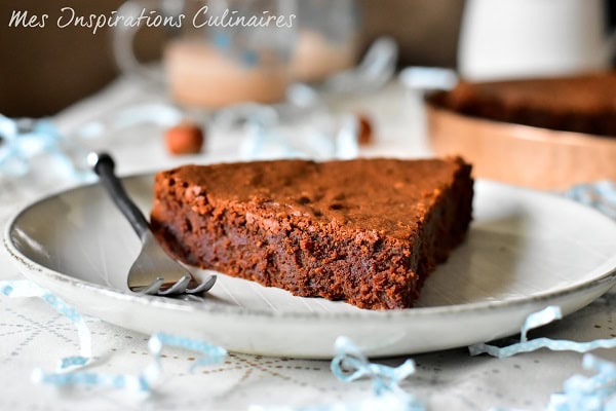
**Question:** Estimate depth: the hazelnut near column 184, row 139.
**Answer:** Roughly 0.597 metres.

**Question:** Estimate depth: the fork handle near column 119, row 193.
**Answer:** Roughly 0.445 metres.

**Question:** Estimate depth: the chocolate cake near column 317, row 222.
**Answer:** Roughly 0.391 metres.

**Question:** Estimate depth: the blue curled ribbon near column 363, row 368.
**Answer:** Roughly 0.342 metres.

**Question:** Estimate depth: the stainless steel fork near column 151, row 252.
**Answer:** Roughly 0.407 metres.

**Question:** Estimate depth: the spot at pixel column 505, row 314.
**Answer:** Roughly 0.342 metres.

